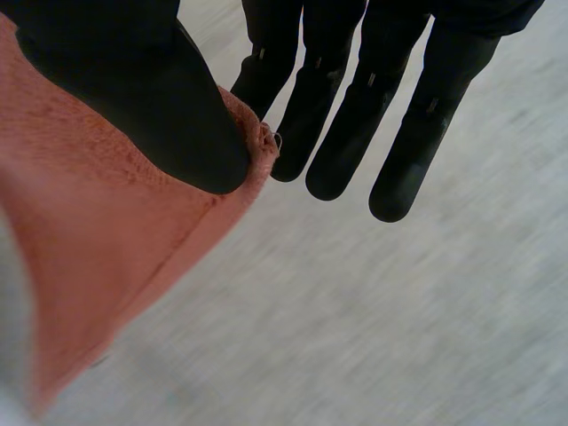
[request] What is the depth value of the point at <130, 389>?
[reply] 0.457 m, roughly.
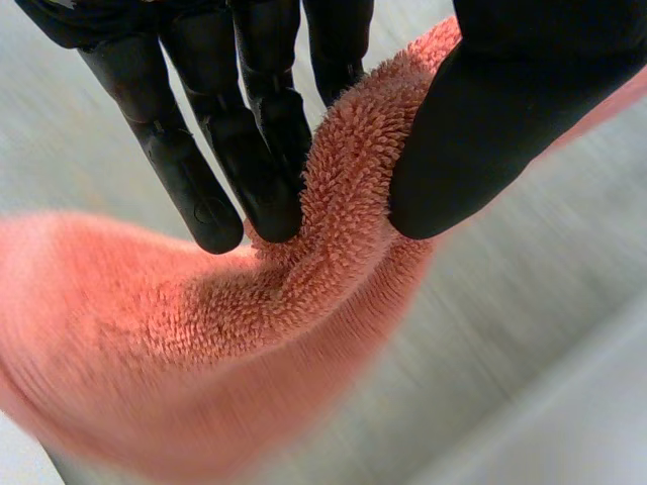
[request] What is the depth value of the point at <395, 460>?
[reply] 0.544 m, roughly.
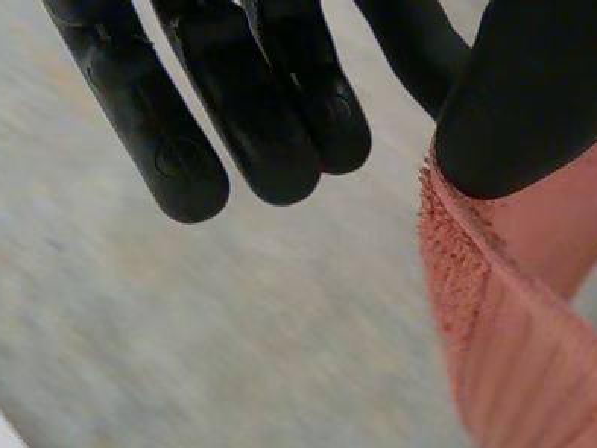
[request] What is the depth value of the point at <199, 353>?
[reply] 0.555 m, roughly.
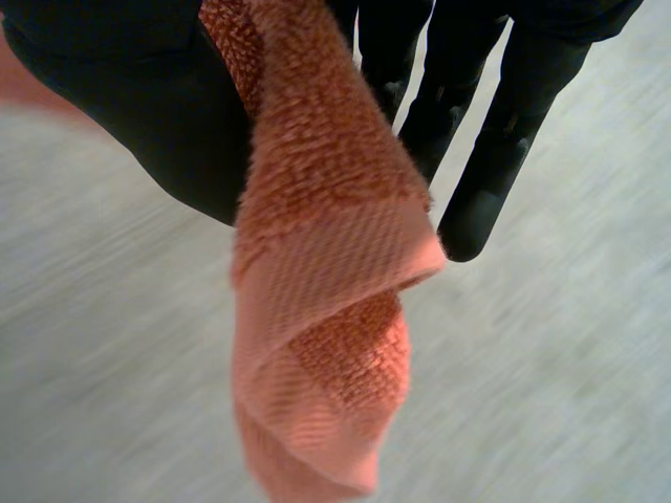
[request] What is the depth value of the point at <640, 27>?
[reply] 0.746 m, roughly.
